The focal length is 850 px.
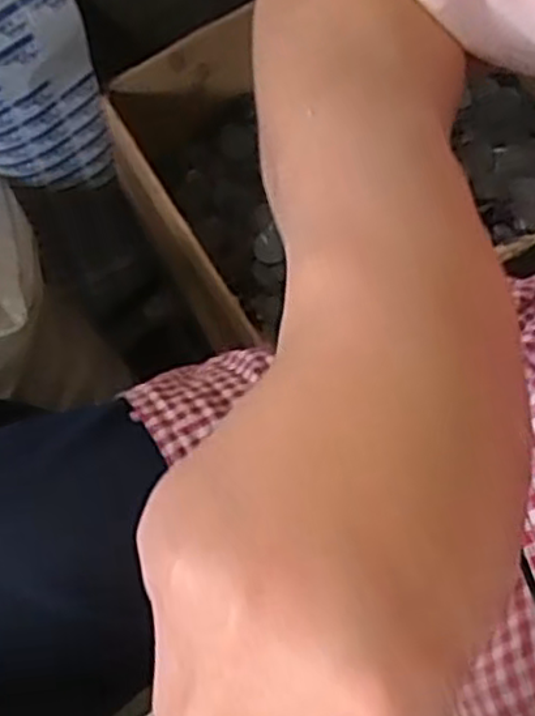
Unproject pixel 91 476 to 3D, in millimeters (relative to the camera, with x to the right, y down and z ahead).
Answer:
(-82, 55, 395)

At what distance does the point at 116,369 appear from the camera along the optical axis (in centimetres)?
88.1

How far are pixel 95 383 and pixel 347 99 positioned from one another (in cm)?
63.7

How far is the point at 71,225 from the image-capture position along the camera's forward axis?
834 mm

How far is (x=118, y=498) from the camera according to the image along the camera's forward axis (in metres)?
0.390

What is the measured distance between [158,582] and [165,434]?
9.66 inches

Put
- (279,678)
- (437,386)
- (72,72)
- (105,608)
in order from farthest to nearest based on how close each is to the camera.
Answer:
(72,72) > (105,608) > (437,386) > (279,678)

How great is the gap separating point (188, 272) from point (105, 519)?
320 mm

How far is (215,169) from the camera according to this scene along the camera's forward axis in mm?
779

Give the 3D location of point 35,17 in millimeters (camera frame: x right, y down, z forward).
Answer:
(-153, -224, 540)

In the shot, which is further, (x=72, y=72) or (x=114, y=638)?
(x=72, y=72)

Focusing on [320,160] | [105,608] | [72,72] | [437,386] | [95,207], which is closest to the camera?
[437,386]

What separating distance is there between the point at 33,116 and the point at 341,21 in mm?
396

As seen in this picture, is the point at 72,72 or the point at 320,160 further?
the point at 72,72

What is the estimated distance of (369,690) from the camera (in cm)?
14.5

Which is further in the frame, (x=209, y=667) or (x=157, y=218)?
(x=157, y=218)

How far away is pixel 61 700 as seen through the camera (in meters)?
0.407

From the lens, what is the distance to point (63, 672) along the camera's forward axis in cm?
39.5

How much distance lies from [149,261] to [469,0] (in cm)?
65.6

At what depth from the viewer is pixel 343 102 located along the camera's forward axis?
9.87 inches

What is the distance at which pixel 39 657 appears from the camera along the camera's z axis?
1.263 feet

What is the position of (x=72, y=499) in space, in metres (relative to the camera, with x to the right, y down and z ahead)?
(-0.090, 0.065, 0.388)

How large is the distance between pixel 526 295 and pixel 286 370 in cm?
34.4
